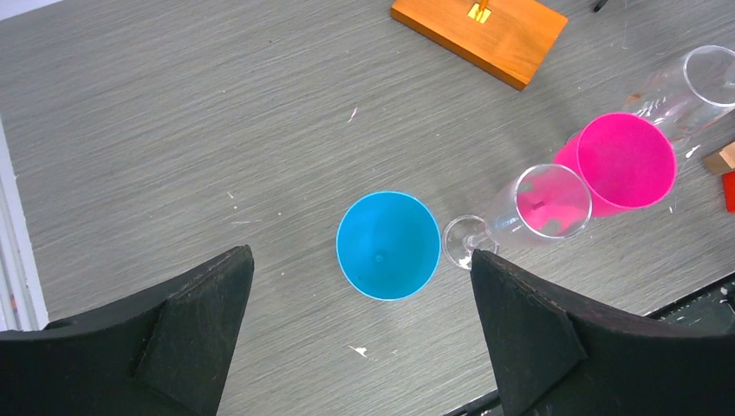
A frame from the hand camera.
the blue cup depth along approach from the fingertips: 14.6 centimetres
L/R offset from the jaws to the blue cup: right by 2.7 centimetres
